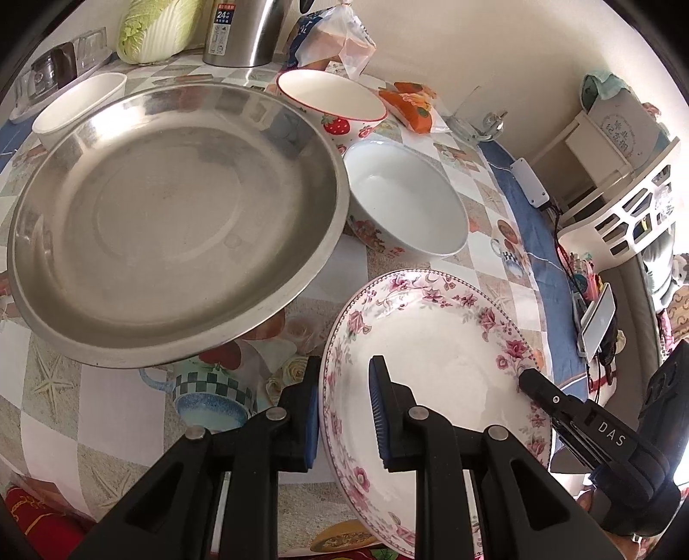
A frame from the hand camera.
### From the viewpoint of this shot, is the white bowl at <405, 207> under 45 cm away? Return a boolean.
True

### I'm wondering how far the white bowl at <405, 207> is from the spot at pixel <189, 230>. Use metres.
Roughly 0.179 m.

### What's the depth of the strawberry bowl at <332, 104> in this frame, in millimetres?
Close to 249 mm.

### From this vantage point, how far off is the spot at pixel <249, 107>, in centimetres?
16.7 cm, roughly.

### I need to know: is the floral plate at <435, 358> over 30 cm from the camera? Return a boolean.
False

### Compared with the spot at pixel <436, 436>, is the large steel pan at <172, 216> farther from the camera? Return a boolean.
True

